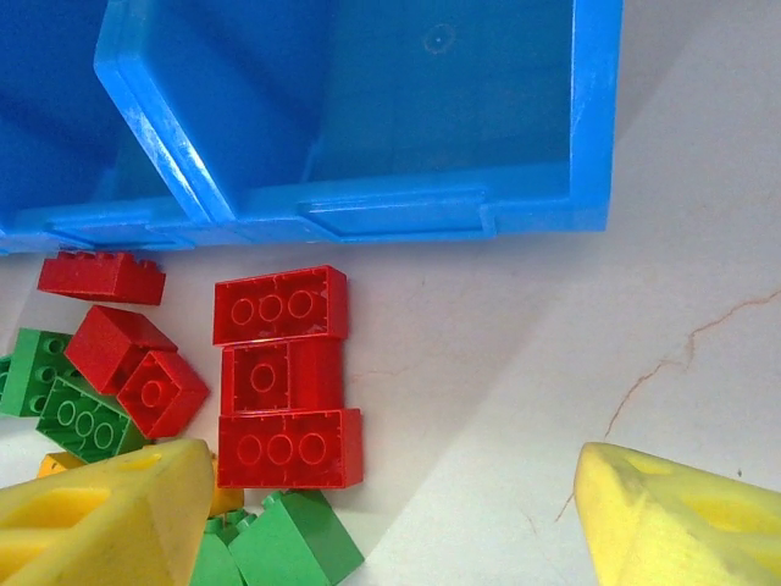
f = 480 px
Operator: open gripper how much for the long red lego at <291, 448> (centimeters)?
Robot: 3.1 cm
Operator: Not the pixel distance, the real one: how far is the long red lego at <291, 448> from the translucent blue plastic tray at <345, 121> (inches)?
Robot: 6.5 in
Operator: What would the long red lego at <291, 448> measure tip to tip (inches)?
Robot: 2.6 in
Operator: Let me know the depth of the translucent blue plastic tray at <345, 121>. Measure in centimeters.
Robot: 25.4 cm
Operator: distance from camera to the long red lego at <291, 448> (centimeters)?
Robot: 20.5 cm
